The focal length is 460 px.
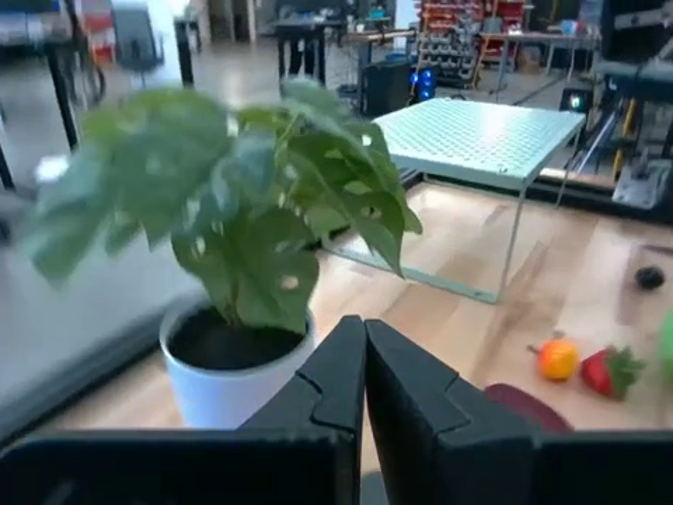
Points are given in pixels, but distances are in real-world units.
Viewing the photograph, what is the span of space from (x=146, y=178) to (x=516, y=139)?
0.390 m

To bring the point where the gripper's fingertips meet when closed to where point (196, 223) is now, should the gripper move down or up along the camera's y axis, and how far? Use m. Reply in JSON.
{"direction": "up", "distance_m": 0.032}

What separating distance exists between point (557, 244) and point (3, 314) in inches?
80.30

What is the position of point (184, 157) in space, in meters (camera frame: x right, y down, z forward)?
(-0.065, -0.041, 0.193)

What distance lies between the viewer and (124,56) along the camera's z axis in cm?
357.5

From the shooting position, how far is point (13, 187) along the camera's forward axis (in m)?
2.576

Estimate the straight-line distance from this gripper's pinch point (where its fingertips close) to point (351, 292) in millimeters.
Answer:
287

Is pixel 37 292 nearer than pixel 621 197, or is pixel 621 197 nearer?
pixel 621 197

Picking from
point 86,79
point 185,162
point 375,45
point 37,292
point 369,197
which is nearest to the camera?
point 185,162

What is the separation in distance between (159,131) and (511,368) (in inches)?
10.55

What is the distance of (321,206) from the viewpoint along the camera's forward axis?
0.234 m

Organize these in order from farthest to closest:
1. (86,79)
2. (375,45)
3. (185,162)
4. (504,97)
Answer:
(375,45) → (504,97) → (86,79) → (185,162)

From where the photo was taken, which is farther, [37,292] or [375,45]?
[375,45]

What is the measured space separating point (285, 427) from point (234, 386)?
0.630ft

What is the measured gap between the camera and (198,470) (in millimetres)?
35

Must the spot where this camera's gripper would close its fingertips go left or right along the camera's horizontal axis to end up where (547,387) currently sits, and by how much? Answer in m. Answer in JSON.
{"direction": "right", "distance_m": 0.133}

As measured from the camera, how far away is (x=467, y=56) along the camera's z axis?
4062 millimetres

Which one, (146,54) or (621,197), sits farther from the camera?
(146,54)

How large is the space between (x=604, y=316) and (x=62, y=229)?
372mm

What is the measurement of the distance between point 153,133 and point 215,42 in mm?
5424

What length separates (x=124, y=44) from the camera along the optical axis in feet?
11.616

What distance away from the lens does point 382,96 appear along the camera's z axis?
3.682m

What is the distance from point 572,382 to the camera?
304mm

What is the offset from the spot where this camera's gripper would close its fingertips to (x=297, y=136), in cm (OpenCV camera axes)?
(-2.4, -7.2, 9.6)

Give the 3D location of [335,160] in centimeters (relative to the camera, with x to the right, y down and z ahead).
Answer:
(-0.1, -4.3, 21.4)

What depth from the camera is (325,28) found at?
3.696m

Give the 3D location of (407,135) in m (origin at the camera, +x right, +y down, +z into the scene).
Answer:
(0.074, -0.123, 0.483)
